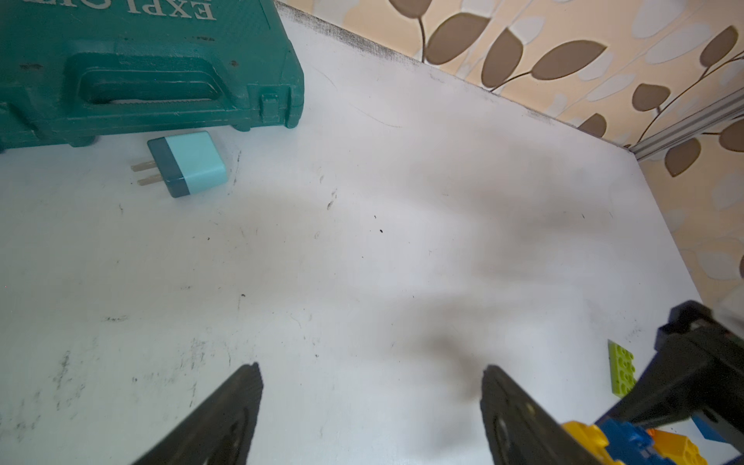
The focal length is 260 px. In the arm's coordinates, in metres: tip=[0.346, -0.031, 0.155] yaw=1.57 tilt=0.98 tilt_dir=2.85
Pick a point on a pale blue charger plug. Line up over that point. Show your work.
Pale blue charger plug: pixel (187, 163)
Where the gripper would land: (302, 372)
Offset right in the picture ≈ -0.112 m
Offset up in the picture ≈ 0.141 m
Picture right, in the arm's axes = (cos(yaw), sin(yaw)) = (cos(1.57), sin(1.57)) = (0.001, 1.000)
Picture up, in the arm's axes = (-sin(yaw), cos(yaw)) = (-1.000, 0.001)
Move = offset right × picture right + offset up × picture up = -0.112 × (0.001, 1.000) + 0.141 × (-1.000, 0.001) = (-0.141, -0.112) m
New position = tip + move = (0.346, -0.031) + (-0.141, -0.112) = (0.205, -0.143) m
Length of the move = √((-0.141)² + (-0.112)²) = 0.180 m
Already lined up (within 0.02 m)? 0.180 ≥ 0.02, so no
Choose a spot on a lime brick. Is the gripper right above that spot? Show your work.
Lime brick: pixel (622, 365)
Where the gripper would land: (302, 372)
Offset right in the picture ≈ 0.423 m
Offset up in the picture ≈ 0.003 m
Picture right, in the arm's axes = (cos(yaw), sin(yaw)) = (cos(1.57), sin(1.57)) = (0.001, 1.000)
Picture up, in the arm's axes = (-sin(yaw), cos(yaw)) = (-1.000, 0.001)
Move = offset right × picture right + offset up × picture up = 0.423 × (0.001, 1.000) + 0.003 × (-1.000, 0.001) = (-0.003, 0.423) m
New position = tip + move = (0.346, -0.031) + (-0.003, 0.423) = (0.343, 0.392) m
Length of the move = √((-0.003)² + 0.423²) = 0.423 m
Lined up (within 0.02 m)? 0.423 ≥ 0.02, so no
